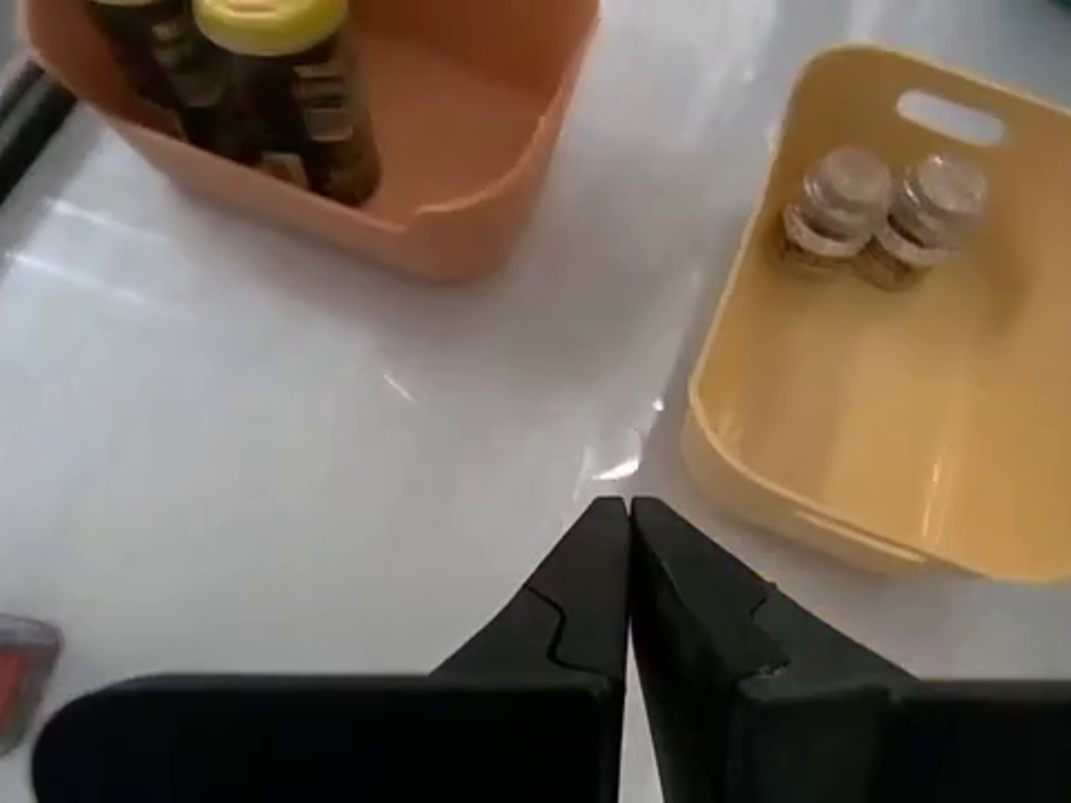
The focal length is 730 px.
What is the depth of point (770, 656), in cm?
6.1
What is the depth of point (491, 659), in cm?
6.0
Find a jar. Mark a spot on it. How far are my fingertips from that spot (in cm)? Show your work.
Where the fingertips would meet: pixel (634, 535), depth ≈ 11.0 cm
Jar: pixel (286, 41), depth ≈ 24.5 cm
Ahead = object depth − fingertip depth = 24.5 − 11.0 = 13.5 cm
Right of the fingertips ≈ -10.6 cm
Down from the fingertips ≈ -14.4 cm
Distance = √(ahead² + right² + down²) = √(13.5² + (-10.6)² + (-14.4)²) = 22.4 cm
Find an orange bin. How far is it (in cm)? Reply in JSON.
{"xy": [469, 63], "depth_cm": 36.4}
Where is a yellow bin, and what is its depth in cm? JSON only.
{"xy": [902, 433], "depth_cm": 32.5}
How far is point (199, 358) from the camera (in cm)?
31.2
